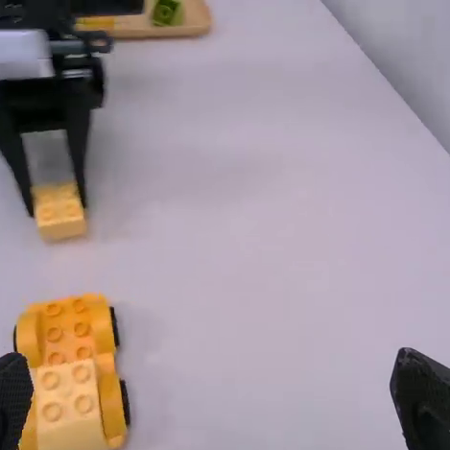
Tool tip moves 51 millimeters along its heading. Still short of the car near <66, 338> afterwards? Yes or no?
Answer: yes
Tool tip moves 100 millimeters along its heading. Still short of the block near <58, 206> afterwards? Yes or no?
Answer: yes
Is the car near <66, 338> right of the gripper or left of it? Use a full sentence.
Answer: To bring the tool in line with the car near <66, 338>, nudge it left.
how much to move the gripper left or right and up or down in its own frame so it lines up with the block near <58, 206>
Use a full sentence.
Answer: Aligning the claw with the block near <58, 206> in gripper coordinates takes 11.2 centimeters left and 3.0 centimeters down.
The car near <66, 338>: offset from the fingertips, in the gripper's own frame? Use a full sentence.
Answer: In the end effector's own frame, reaching the car near <66, 338> takes a move of 8.9 centimeters left, 8.7 centimeters down and 11.1 centimeters forward.
